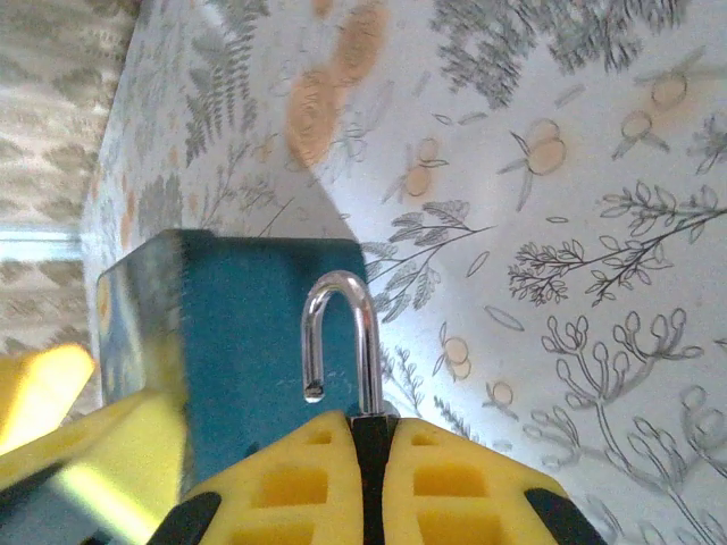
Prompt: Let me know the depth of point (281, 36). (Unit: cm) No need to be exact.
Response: about 22 centimeters

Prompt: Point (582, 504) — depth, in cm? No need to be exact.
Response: about 12 centimeters

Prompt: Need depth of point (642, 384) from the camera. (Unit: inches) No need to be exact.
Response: about 4 inches

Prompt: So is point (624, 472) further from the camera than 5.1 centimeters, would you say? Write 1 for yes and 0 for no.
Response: 1

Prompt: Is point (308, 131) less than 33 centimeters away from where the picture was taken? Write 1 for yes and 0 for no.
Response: 1

